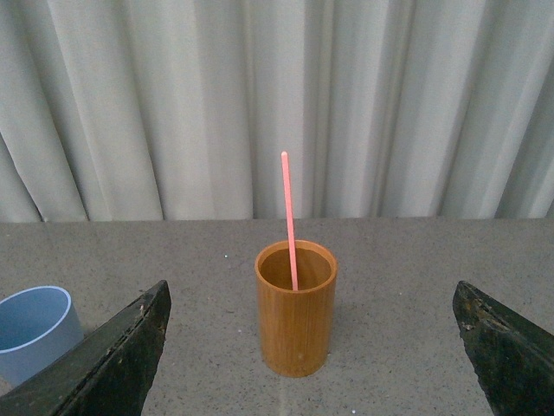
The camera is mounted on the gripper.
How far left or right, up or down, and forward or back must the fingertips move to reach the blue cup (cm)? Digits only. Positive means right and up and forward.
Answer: (-20.9, -17.4, 12.9)
